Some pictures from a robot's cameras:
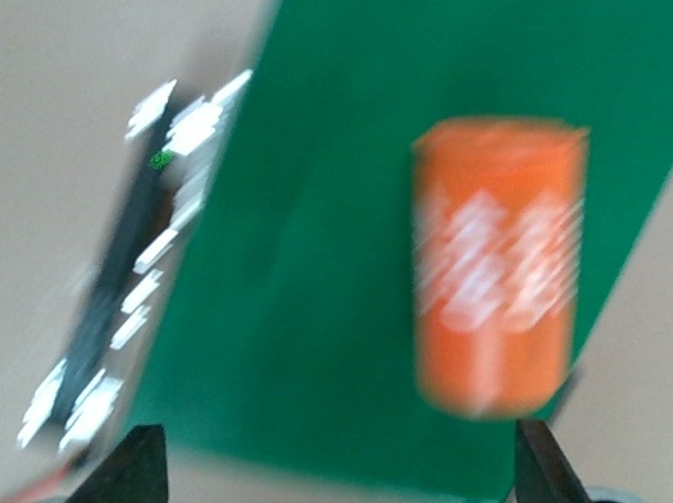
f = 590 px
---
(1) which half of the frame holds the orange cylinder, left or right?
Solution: Right
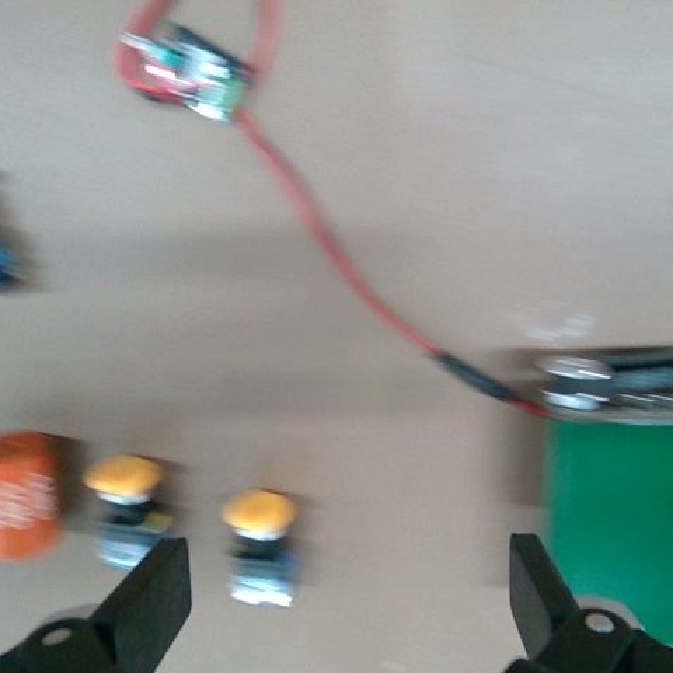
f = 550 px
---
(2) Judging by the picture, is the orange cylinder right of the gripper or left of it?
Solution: Left
